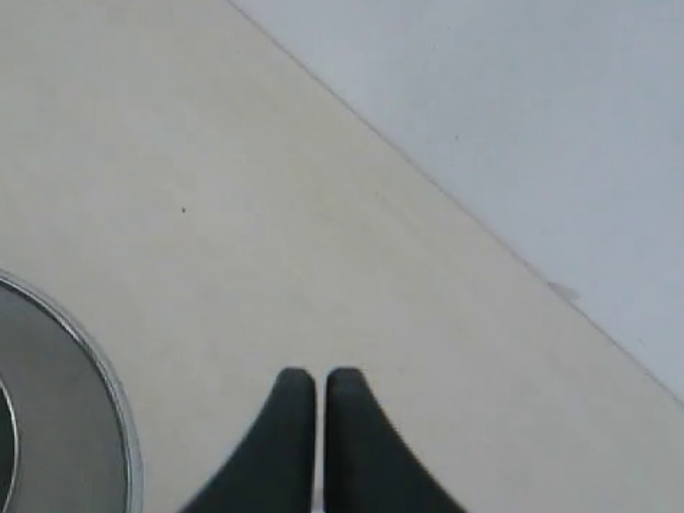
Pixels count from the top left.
### The spot at x=449, y=181 is how far from the camera?
A: 555 mm B: 1355 mm C: 867 mm
A

### how far away is the spot at x=65, y=404 from the spot at x=681, y=438
A: 837 mm B: 399 mm C: 190 mm
B

### Is the spot at x=10, y=384 or is the spot at x=201, y=308 the farther one from the camera?
A: the spot at x=201, y=308 B: the spot at x=10, y=384
A

### Estimate the true distance between the spot at x=10, y=384 and the spot at x=201, y=308.
A: 142 mm B: 241 mm C: 83 mm D: 49 mm
A

### How far from the camera would you say the spot at x=681, y=438 is?
A: 923 mm B: 262 mm C: 491 mm
C

### What's the camera depth reading for the spot at x=671, y=211?
A: 447 mm B: 231 mm C: 862 mm
A

### I'd like to know which is nearer the camera: the spot at x=65, y=404 or the spot at x=584, y=141.
A: the spot at x=65, y=404 B: the spot at x=584, y=141
A

